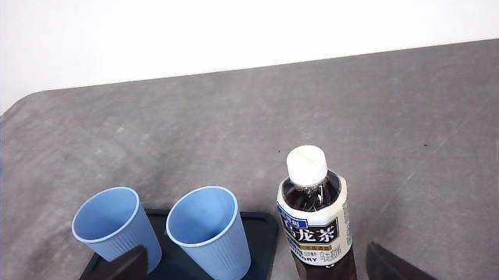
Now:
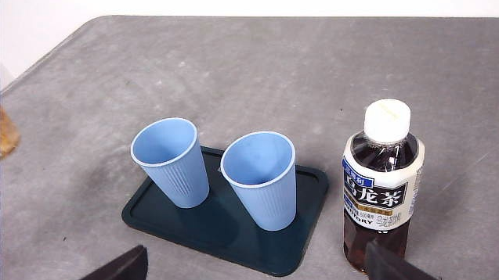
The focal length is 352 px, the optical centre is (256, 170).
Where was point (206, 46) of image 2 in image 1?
[143, 109]
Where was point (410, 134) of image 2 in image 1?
[330, 173]
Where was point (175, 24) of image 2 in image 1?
[109, 92]
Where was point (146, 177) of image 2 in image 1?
[94, 253]
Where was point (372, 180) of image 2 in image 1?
[305, 220]
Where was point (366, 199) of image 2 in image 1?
[305, 238]
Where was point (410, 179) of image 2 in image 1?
[339, 214]
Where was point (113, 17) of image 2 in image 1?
[45, 93]
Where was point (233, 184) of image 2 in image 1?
[181, 245]
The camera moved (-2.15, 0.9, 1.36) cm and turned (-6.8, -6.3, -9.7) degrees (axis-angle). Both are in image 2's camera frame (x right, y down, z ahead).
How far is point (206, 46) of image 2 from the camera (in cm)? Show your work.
Same point in image 1: (143, 109)
Lens distortion: small
With the camera's turn undone = (143, 109) rotated by (6.8, 6.3, 9.7) degrees = (197, 52)
Disparity in x = 197 - 206 = -9 px, too small to triangulate
Depth ≈ 77.3 cm
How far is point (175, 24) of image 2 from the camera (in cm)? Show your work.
Same point in image 1: (109, 92)
Lens distortion: small
With the camera's turn undone = (109, 92) rotated by (6.8, 6.3, 9.7) degrees = (166, 30)
Disparity in x = 166 - 175 = -9 px, too small to triangulate
Depth ≈ 86.9 cm
